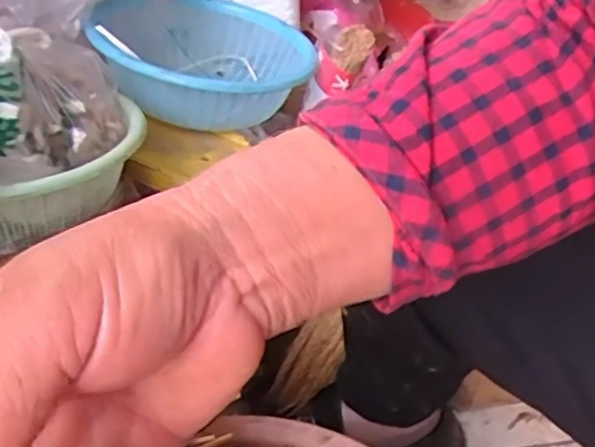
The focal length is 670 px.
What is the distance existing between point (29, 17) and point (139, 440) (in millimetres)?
468

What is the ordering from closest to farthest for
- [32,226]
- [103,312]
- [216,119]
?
[103,312], [32,226], [216,119]

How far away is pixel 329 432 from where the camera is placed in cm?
54.1

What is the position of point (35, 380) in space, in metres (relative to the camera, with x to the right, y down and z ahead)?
(-0.063, 0.038, 0.163)

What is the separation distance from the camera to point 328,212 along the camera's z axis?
0.225 m

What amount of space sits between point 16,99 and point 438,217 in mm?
350

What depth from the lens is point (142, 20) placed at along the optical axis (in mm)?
691

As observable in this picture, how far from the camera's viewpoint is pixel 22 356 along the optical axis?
163 mm

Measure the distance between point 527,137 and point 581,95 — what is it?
0.028 m

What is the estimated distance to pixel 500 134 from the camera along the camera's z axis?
0.245m

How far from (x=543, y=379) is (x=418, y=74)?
0.206 metres

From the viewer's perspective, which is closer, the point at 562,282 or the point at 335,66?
the point at 562,282

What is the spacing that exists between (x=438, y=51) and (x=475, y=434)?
1.821ft

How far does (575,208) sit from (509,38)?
0.237 ft

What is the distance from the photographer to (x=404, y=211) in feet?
0.753

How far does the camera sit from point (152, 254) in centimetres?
18.9

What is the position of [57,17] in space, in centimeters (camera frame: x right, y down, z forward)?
(-21.2, -18.2, 59.9)

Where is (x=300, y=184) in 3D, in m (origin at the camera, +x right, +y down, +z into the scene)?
(0.001, -0.013, 0.224)

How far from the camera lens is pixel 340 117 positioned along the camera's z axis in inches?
9.32

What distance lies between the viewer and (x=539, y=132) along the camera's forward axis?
0.813 feet

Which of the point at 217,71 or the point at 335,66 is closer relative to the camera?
the point at 335,66

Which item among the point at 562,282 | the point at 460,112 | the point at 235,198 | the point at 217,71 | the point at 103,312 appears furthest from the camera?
the point at 217,71

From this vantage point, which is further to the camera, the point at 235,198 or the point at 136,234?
the point at 235,198
